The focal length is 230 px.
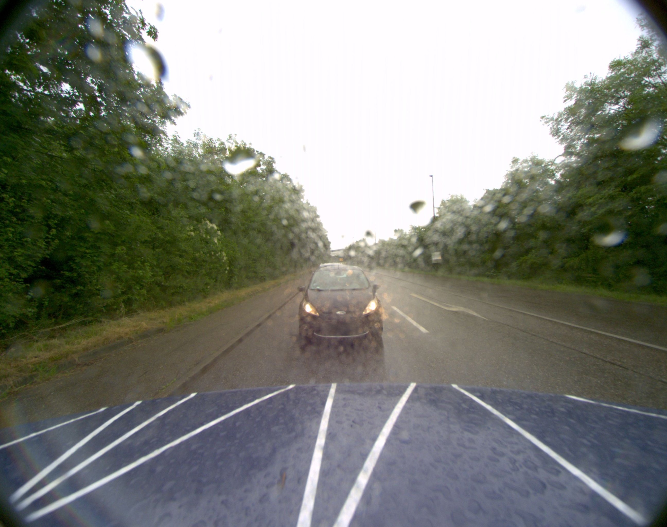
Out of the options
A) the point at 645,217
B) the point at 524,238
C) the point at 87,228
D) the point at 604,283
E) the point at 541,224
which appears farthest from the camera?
the point at 524,238

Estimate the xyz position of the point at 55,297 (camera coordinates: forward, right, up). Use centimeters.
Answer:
(504, -600, -67)

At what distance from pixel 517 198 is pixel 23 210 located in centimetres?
2086

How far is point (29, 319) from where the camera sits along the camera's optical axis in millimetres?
3926

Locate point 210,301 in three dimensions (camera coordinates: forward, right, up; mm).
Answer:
(9458, -5029, -1415)

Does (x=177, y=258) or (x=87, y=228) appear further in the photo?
(x=177, y=258)

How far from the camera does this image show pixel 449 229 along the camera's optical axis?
19.5 metres

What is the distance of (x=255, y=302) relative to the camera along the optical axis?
407 inches

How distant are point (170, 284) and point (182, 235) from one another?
192 centimetres

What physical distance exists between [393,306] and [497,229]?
11835mm

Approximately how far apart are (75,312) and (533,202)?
19.9 metres

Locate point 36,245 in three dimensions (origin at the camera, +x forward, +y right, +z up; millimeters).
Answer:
(4080, -5194, 355)

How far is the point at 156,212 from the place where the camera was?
362 inches

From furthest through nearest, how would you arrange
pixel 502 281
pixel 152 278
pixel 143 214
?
pixel 502 281
pixel 143 214
pixel 152 278

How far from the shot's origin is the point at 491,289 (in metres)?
11.9

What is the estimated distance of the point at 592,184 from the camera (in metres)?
10.2

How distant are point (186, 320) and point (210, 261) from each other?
369 cm

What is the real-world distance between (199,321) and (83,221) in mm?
3676

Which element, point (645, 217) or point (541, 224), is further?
point (541, 224)

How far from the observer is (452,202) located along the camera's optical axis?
65.3 ft

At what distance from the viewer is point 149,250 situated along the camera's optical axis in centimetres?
810

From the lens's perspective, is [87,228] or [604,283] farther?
[604,283]

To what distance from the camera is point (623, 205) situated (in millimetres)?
8781
